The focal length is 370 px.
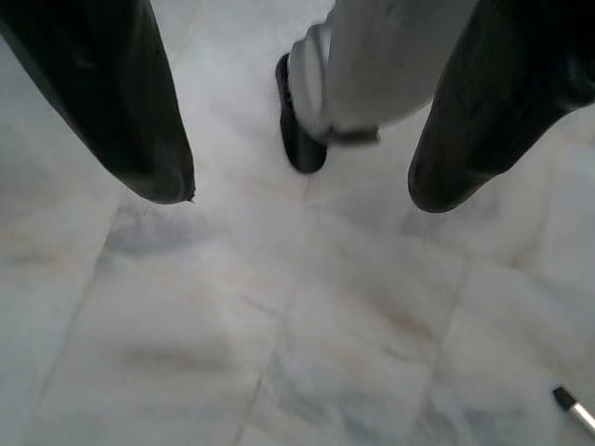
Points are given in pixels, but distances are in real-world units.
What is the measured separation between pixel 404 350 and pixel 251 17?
2.046ft

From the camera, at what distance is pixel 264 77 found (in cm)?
61.0

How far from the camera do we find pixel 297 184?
2.043 ft

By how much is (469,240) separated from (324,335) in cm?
30.5

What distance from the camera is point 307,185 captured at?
62.4cm

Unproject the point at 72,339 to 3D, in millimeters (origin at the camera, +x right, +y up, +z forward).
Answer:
(-376, -177, 612)

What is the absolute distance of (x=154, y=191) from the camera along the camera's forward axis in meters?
0.092

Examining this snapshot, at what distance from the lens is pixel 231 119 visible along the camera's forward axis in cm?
61.1

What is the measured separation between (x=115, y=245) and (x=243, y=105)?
1.031ft

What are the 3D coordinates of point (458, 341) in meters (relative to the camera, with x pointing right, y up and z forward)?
(0.284, -0.191, 0.651)

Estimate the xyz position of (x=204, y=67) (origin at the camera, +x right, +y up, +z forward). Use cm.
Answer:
(-15.4, 27.4, 60.4)

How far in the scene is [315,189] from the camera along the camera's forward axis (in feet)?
2.049

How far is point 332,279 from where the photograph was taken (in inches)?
24.79

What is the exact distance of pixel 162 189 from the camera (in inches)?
3.60

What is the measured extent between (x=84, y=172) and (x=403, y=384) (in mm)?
652

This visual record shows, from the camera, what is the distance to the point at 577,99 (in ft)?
0.263

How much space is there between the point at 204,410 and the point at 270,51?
61.3cm
